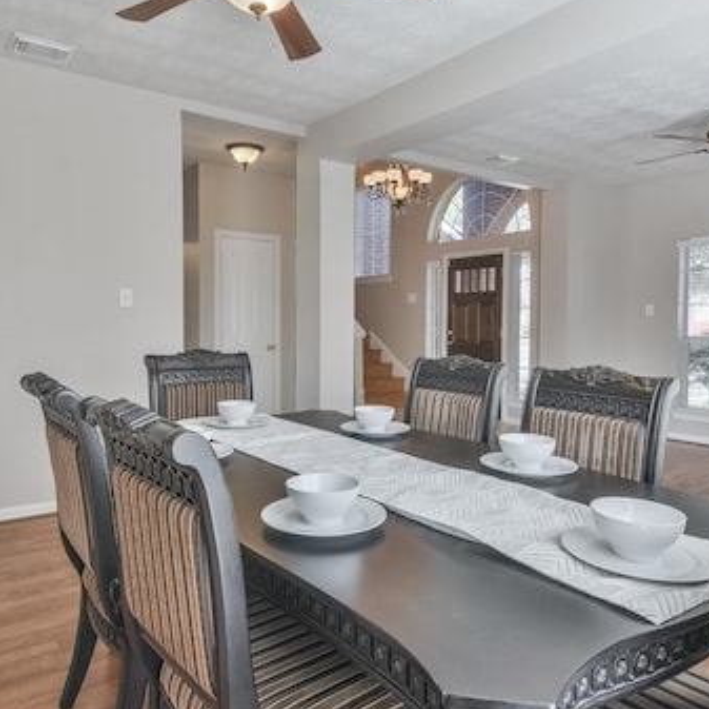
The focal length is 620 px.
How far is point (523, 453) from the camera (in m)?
1.668
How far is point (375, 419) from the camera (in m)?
2.203
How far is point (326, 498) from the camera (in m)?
1.271
